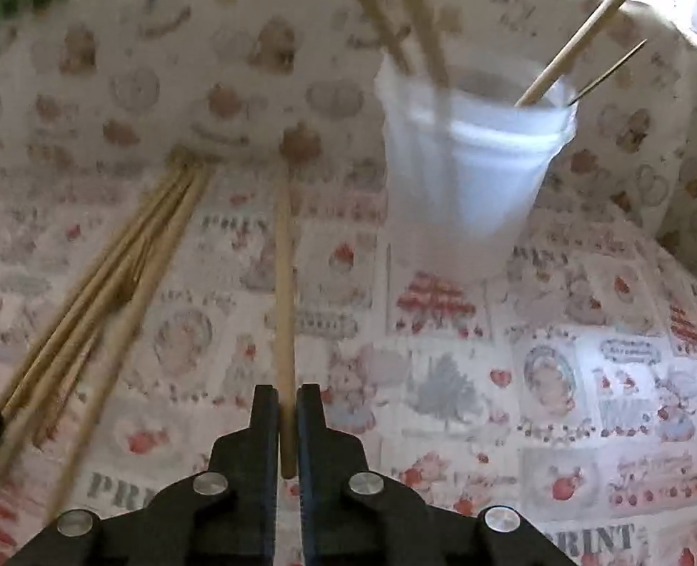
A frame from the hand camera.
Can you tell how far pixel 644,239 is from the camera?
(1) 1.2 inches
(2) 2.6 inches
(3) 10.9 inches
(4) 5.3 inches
3
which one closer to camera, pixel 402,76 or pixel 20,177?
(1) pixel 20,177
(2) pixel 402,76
2
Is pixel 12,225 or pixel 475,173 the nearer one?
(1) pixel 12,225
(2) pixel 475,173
2
